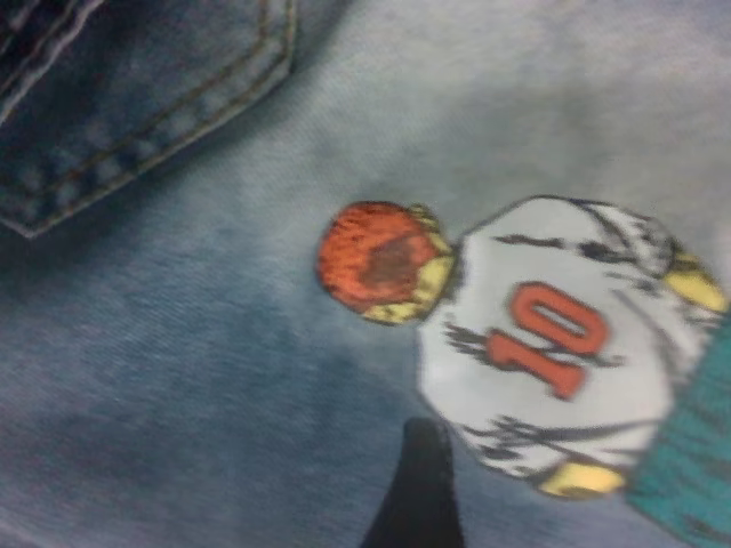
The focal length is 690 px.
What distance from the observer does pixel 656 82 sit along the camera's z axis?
14.9 centimetres

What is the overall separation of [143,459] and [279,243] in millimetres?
55

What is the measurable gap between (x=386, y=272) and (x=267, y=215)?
0.092 ft

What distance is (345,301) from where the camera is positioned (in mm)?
149

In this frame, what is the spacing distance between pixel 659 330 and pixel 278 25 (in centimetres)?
10.2

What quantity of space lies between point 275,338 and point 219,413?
0.067 feet

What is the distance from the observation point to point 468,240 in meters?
0.151

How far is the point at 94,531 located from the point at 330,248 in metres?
0.080

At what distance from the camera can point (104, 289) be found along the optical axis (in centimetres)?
14.8

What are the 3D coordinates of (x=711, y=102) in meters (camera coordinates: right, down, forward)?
(0.075, -0.038, 0.149)

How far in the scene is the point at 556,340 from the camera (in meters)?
0.148

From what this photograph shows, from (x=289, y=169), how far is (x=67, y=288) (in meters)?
0.053

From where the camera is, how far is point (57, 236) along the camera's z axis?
14.8 centimetres

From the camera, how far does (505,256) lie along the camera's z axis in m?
0.150

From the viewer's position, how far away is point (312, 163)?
148 millimetres

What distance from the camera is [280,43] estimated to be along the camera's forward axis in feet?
0.481

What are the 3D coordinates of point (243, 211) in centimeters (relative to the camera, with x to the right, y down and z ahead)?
(-2.5, -1.5, 14.8)

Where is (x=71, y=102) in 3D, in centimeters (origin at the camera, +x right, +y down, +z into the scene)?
(-6.0, -3.7, 14.6)
